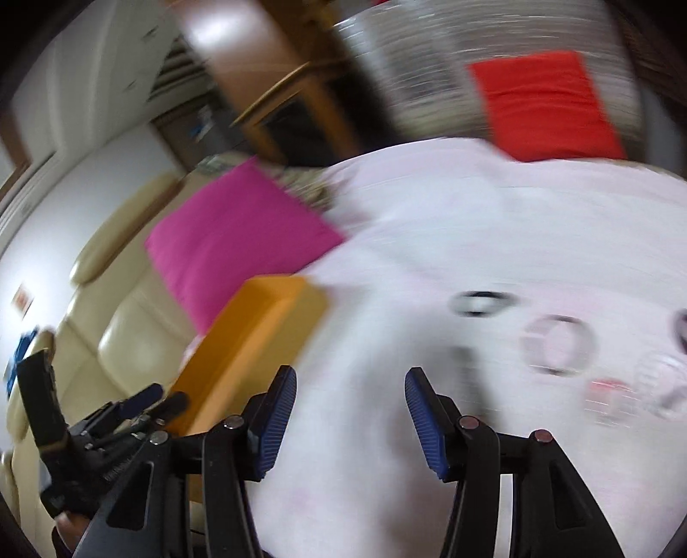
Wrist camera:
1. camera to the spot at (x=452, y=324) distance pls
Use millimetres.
272mm.
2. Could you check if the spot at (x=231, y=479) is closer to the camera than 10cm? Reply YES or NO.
YES.
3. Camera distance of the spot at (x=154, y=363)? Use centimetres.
50.8cm.
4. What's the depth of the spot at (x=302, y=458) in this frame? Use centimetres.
24.3cm.
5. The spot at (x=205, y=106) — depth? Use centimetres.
308.9cm.
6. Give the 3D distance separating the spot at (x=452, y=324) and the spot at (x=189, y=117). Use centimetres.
545.1cm.
